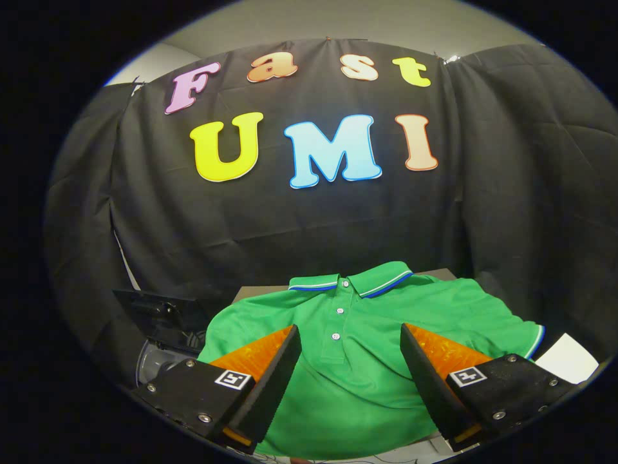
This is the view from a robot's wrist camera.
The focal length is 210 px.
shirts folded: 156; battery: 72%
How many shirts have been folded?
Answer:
156 shirts have been folded.
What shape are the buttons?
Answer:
The buttons are small and round.
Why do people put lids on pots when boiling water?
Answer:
A lid traps heat, so the water boils sooner.
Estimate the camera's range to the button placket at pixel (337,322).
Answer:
The camera is 22.4 centimetres from the button placket at pixel (337,322).
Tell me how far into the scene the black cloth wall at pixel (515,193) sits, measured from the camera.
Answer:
Roughly 49.3 centimetres.
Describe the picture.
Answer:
A green polo shirt is laid out in front of a two-fingered gripper, with colorful letters on a black cloth behind it.
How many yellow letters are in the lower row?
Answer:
Just one.
